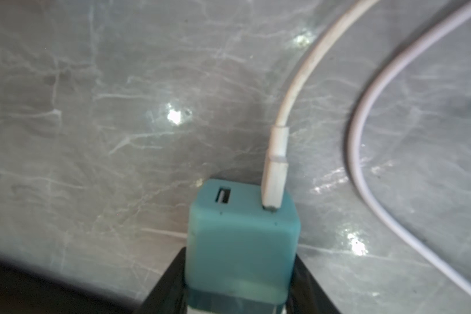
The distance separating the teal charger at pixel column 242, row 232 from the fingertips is 37 millimetres.
